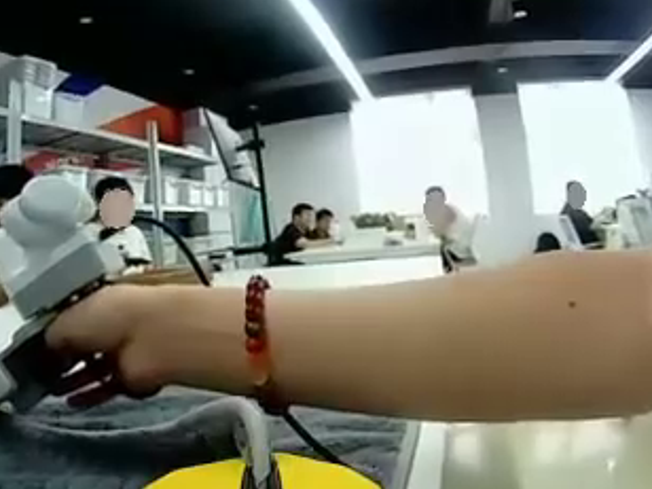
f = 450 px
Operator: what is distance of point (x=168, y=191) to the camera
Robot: About 381.3 centimeters
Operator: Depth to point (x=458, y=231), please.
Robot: About 444.0 centimeters
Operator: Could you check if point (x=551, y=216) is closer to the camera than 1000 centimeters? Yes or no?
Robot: Yes
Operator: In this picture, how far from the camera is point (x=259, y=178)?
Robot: About 223.6 centimeters
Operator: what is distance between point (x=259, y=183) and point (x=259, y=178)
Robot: About 2.2 centimeters
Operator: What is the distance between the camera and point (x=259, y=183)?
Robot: About 223.3 centimeters
